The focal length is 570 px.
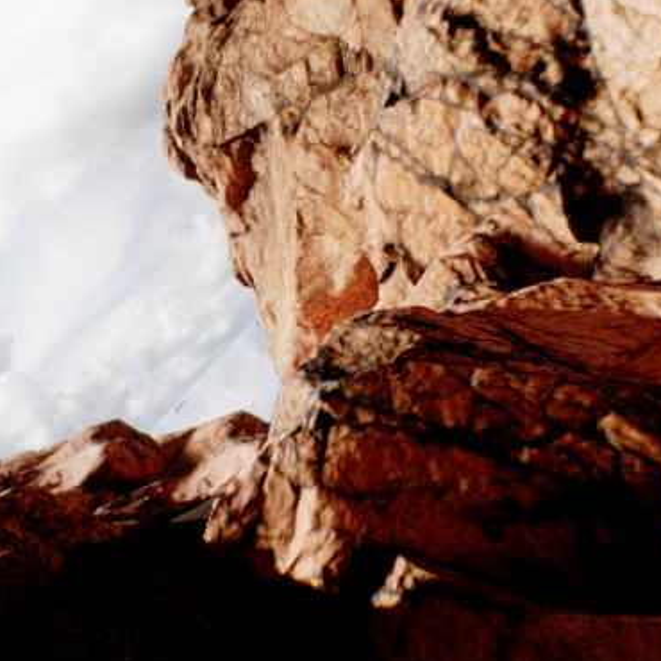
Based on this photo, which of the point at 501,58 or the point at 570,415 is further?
the point at 501,58

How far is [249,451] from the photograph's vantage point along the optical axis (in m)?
44.2

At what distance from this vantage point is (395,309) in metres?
11.8

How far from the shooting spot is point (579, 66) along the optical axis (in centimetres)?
1444

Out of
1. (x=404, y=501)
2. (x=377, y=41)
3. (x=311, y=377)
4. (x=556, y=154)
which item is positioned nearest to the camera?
(x=404, y=501)

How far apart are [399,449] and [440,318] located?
3576mm

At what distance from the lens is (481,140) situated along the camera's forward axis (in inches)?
605

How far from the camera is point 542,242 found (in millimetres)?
14699

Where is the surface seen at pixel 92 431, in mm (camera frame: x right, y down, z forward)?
(-23959, 9999, 55920)

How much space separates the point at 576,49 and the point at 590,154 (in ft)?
9.70

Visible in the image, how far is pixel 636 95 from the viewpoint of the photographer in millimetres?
13328

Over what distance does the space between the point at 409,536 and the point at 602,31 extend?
1283 cm

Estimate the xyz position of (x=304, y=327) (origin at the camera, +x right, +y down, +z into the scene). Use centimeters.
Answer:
(-144, -21, 2991)

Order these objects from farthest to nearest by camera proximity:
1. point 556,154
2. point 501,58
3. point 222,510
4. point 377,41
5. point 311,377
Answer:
point 377,41 → point 501,58 → point 556,154 → point 311,377 → point 222,510

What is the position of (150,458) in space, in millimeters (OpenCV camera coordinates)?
(-17293, 12099, 54075)

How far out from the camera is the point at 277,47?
1180 inches

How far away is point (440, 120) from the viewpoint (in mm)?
16367

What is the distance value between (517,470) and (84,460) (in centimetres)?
4934

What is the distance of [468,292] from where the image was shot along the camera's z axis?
45.3ft

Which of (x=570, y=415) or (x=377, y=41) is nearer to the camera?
(x=570, y=415)

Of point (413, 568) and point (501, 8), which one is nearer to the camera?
point (413, 568)

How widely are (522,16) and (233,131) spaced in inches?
845

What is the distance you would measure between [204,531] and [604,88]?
524 inches
